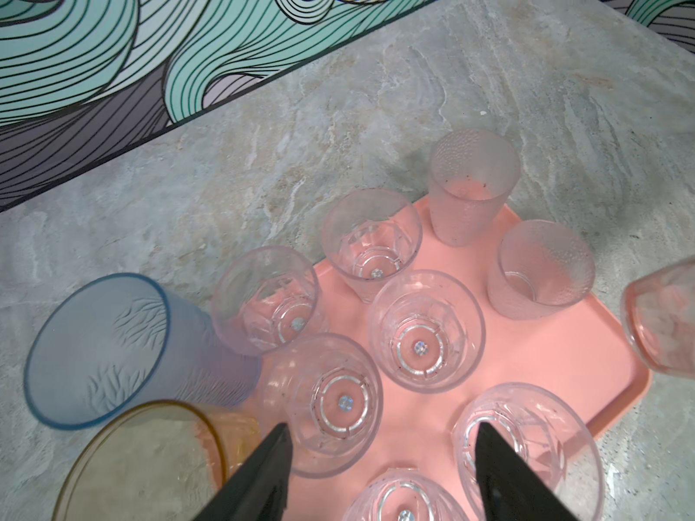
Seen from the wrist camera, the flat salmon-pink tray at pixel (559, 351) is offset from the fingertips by 17.0 centimeters right.
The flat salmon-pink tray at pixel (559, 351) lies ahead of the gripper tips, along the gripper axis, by 15.5 centimeters.
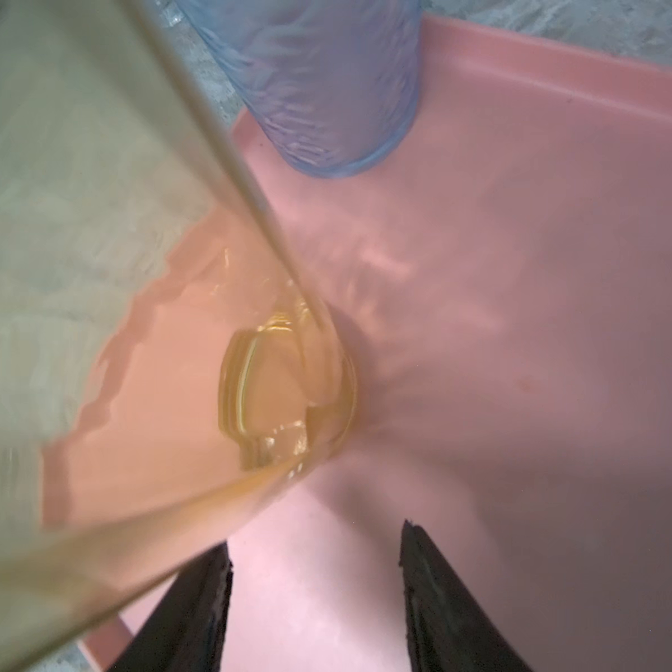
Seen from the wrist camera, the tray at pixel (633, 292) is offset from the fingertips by 10.7 centimeters right.
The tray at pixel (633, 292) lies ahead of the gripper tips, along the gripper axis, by 5.5 centimeters.
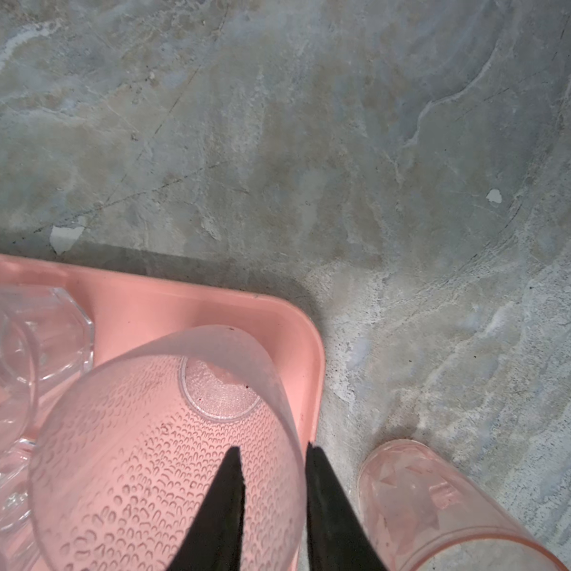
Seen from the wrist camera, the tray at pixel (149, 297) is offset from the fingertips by 7.0 centimeters left.
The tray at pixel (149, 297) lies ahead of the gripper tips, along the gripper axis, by 10.0 centimeters.
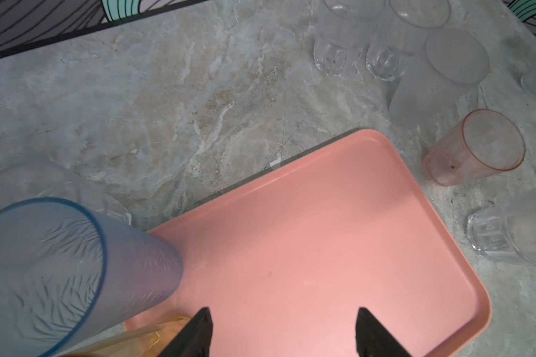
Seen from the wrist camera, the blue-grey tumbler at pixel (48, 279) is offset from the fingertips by 17.1 centimeters left.
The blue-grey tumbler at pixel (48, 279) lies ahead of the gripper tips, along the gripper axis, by 4.9 centimeters.
